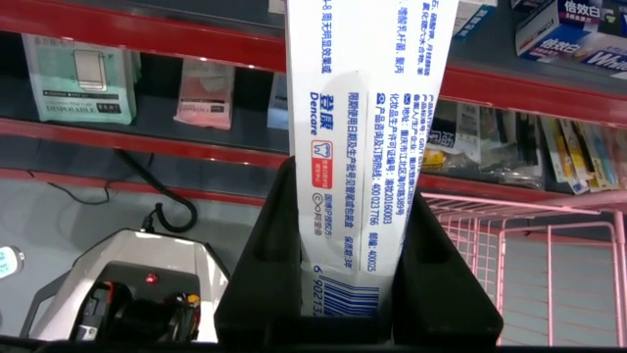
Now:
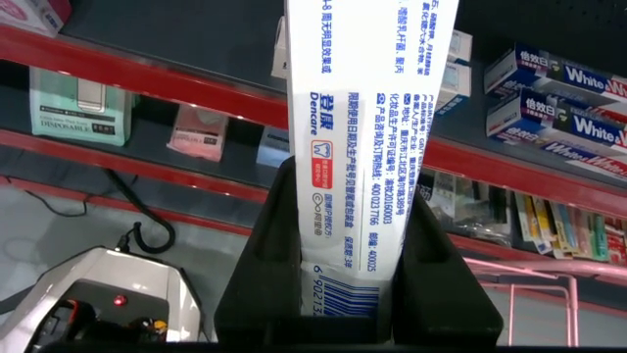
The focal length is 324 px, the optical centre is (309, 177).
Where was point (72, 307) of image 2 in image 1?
[109, 288]
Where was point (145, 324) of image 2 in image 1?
[179, 299]
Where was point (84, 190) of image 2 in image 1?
[104, 177]
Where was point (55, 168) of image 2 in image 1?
[72, 157]
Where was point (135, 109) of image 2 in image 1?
[137, 85]
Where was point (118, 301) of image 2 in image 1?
[150, 279]
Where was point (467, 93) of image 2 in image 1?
[494, 3]
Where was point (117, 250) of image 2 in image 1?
[142, 231]
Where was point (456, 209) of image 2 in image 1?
[481, 154]
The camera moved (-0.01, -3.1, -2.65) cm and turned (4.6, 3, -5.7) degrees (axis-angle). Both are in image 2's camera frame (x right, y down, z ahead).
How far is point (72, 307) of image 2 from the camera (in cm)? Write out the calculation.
In image 1: (109, 288)
Lens distortion: small
With the camera's turn undone = (109, 288) rotated by (-4.6, -3, 5.7) degrees = (66, 300)
Shift in y = 300 - 307 = -7 px, too small to triangulate
Estimated depth ≈ 90.8 cm
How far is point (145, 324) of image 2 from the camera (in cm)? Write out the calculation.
In image 1: (179, 299)
Lens distortion: small
With the camera's turn undone = (179, 299) rotated by (-4.6, -3, 5.7) degrees = (141, 318)
Shift in y = 318 - 324 = -6 px, too small to triangulate
Estimated depth ≈ 95.3 cm
